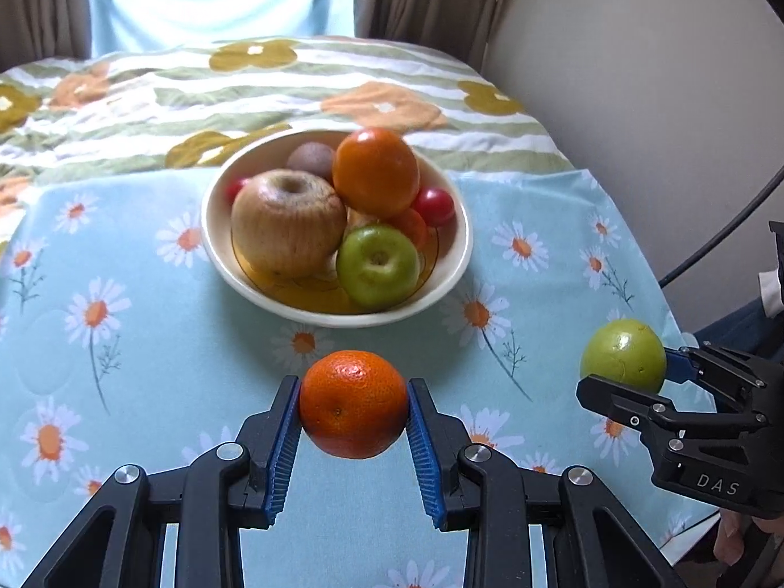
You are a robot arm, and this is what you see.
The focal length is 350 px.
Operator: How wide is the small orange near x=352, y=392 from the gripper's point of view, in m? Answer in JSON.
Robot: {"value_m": 0.034}
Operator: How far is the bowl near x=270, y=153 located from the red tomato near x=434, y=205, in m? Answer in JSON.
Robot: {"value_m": 0.145}
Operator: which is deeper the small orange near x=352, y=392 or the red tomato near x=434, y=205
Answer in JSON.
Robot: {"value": "red tomato"}
